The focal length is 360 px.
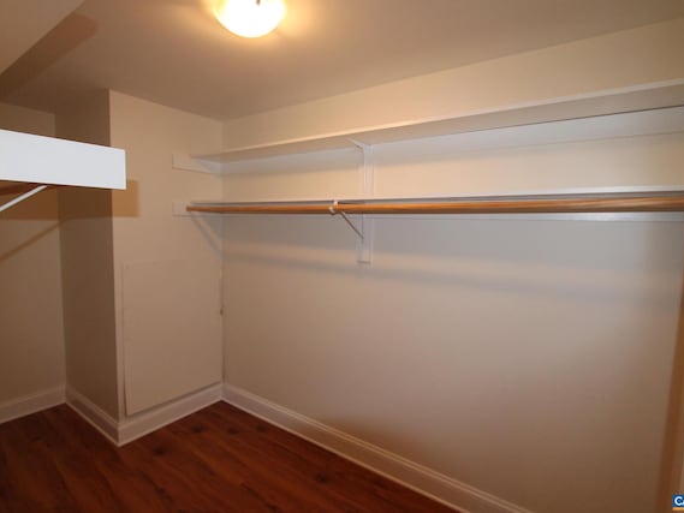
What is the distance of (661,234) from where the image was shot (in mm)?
1484

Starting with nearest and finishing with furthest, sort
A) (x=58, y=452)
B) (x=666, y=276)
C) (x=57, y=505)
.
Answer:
(x=666, y=276)
(x=57, y=505)
(x=58, y=452)

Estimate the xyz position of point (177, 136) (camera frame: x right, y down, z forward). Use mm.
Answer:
(-1218, -888, 2572)

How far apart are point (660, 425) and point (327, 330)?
1670 mm

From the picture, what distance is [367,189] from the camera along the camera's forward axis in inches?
85.9

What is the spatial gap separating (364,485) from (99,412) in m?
1.96

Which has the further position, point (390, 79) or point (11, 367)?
point (11, 367)

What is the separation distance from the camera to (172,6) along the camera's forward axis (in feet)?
4.46

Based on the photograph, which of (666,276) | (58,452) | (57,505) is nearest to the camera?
(666,276)

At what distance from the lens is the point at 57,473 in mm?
2066

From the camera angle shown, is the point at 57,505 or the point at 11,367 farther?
the point at 11,367

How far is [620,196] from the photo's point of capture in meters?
1.38

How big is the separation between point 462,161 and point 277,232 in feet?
4.39

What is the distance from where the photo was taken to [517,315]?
1781 millimetres

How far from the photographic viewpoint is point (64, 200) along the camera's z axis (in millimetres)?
2659

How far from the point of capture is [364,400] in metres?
2.28

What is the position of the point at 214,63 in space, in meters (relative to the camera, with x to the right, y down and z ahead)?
(-0.67, -1.02, 1.84)

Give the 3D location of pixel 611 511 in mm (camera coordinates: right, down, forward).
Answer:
(1180, 1121, 1622)

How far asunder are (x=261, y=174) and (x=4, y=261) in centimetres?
198

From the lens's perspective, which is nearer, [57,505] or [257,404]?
[57,505]

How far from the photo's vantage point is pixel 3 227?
2.46 m

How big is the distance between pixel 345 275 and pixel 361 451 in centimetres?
112

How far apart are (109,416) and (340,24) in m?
2.82
